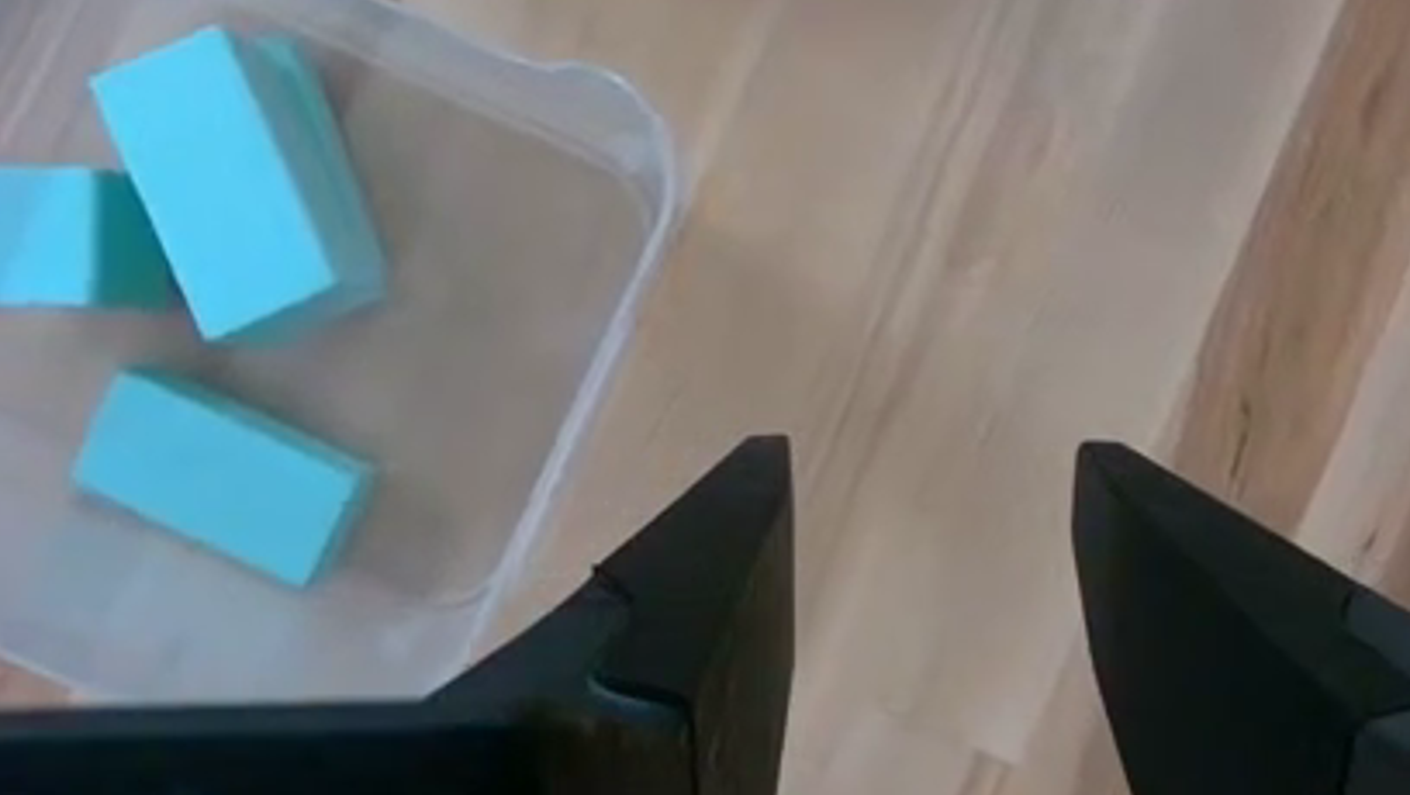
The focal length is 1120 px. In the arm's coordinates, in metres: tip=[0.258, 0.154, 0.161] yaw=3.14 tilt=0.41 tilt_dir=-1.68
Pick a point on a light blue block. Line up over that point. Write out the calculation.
Light blue block: pixel (202, 464)
Going straight down, the gripper lands at: (878, 424)
Error right in the picture ≈ -0.157 m
Error up in the picture ≈ -0.007 m
Picture right, in the arm's axes = (cos(yaw), sin(yaw)) = (cos(3.14), sin(3.14)) = (-1.000, 0.002)
Picture up, in the arm's axes = (-sin(yaw), cos(yaw)) = (-0.002, -1.000)
Move = error right * picture right + error up * picture up = -0.157 * (-1.000, 0.002) + (-0.007) * (-0.002, -1.000) = (0.157, 0.007) m
Target = tip + move = (0.258, 0.154) + (0.157, 0.007) = (0.415, 0.161) m
Distance to move = sqrt(0.157^2 + 0.007^2) = 0.157 m
Lined up before moving (within 0.02 m)? 0.157 >= 0.02, so no
